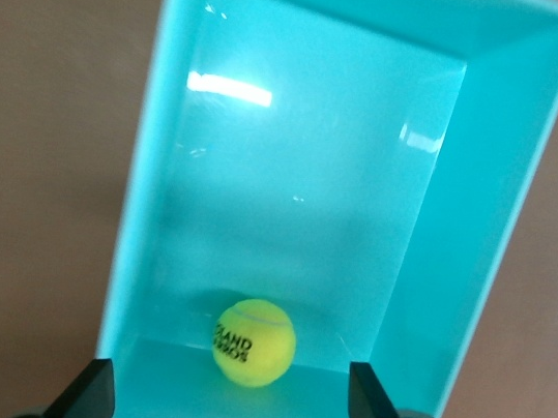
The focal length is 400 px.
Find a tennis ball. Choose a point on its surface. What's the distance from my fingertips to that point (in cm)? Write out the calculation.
Where the fingertips would meet: pixel (235, 371), depth ≈ 16.4 cm
Tennis ball: pixel (255, 335), depth ≈ 31.0 cm
Forward = object depth − fingertip depth = 31.0 − 16.4 = 14.6 cm
Right of the fingertips ≈ 0.6 cm
Down from the fingertips ≈ 2.5 cm
Straight-line distance = √(forward² + right² + down²) = √(14.6² + 0.6² + 2.5²) = 14.8 cm
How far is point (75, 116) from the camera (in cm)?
30.1
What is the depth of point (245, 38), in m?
0.305
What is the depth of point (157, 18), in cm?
29.5
